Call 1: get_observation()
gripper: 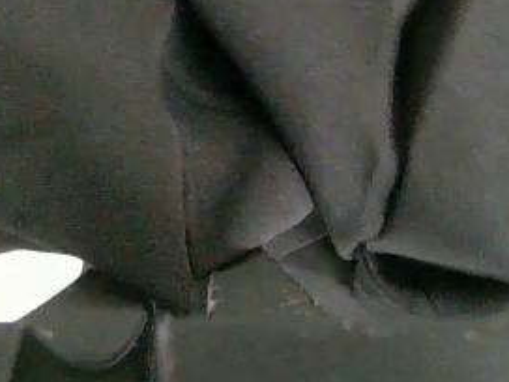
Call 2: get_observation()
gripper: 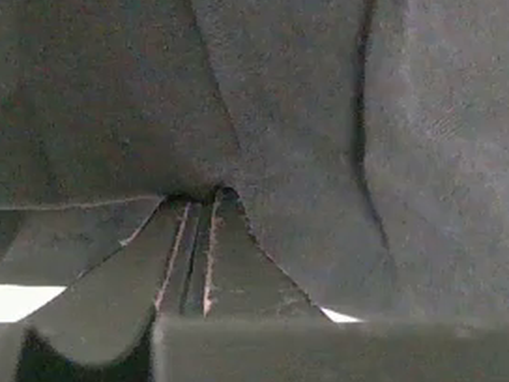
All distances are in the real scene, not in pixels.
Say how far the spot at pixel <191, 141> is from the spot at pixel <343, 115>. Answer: about 3.2cm
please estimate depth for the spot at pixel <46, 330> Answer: about 7.6cm
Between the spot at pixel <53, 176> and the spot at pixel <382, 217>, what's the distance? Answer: about 7.2cm
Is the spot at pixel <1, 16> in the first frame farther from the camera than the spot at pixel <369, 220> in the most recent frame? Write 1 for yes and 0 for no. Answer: 0
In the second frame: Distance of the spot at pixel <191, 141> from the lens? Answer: about 14.5cm
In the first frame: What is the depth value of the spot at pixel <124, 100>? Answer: about 12.7cm
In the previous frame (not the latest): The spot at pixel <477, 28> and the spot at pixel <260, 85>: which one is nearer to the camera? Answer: the spot at pixel <260, 85>
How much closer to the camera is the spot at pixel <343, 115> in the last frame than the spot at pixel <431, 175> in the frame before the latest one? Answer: 2.5cm
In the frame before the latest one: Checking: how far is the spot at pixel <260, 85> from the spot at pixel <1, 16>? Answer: about 5.2cm
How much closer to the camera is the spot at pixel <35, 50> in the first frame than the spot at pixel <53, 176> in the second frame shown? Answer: 2.1cm
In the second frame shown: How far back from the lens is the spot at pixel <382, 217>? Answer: about 16.6cm
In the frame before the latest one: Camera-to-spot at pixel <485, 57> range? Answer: about 17.5cm
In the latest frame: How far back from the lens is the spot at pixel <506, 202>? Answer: about 16.1cm
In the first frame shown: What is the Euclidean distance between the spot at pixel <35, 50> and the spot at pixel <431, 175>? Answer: about 9.8cm
